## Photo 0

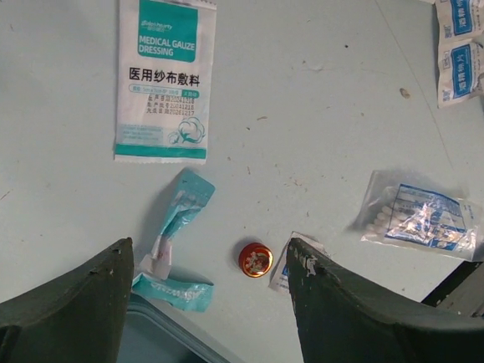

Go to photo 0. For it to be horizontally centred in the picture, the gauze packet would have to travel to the right.
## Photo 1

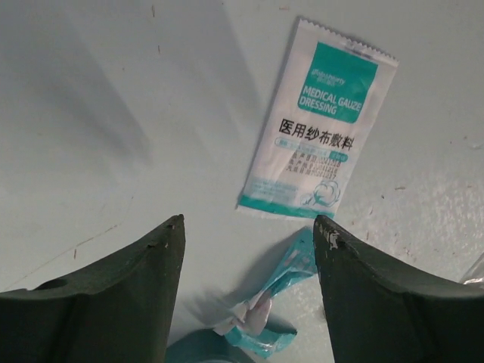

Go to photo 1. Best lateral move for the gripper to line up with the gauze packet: right.
